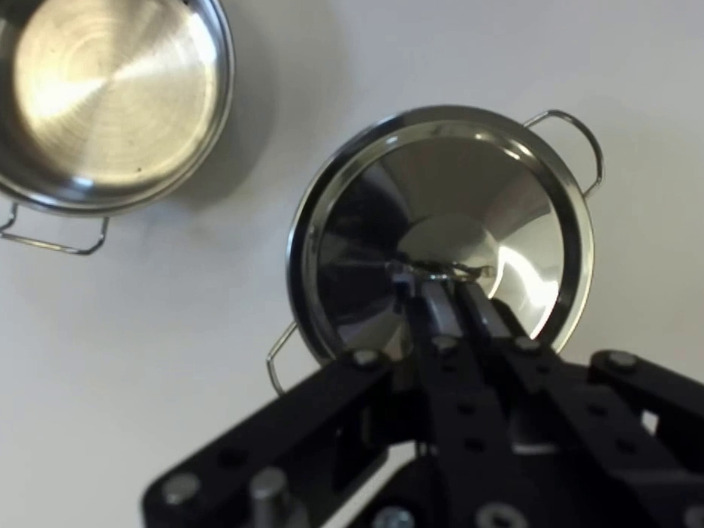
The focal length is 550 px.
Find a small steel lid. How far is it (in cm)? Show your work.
Pixel: (444, 196)
Endpoints: (290, 238), (589, 223)
Apparent span = sqrt((589 - 290)^2 + (238 - 223)^2) = 299 px
Real span ≈ 9.5 cm
Depth = focal length * real span / apparent span = 550 * 9.5 / 299 = 17.5 cm
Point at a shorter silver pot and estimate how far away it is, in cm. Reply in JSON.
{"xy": [74, 76], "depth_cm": 21.0}
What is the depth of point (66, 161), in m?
0.213
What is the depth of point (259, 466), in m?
0.089
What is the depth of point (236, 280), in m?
0.236
